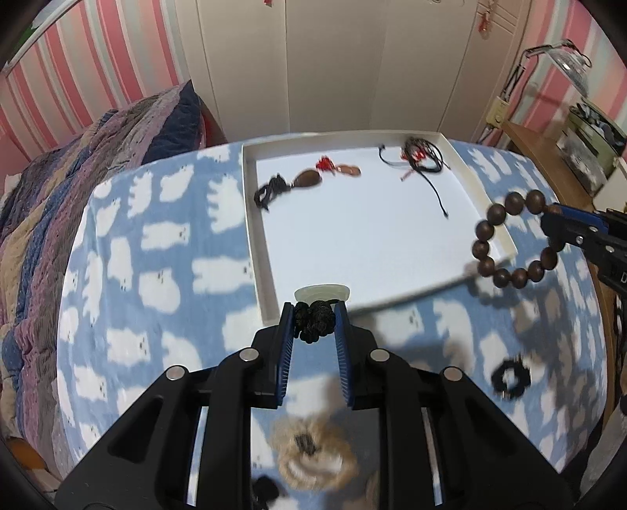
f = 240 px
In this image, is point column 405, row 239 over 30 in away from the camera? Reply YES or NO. NO
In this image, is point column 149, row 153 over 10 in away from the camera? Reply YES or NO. YES
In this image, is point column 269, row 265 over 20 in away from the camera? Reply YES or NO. NO
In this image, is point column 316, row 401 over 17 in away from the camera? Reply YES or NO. NO
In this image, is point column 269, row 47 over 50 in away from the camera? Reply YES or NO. NO
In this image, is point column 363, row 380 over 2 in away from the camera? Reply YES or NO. YES
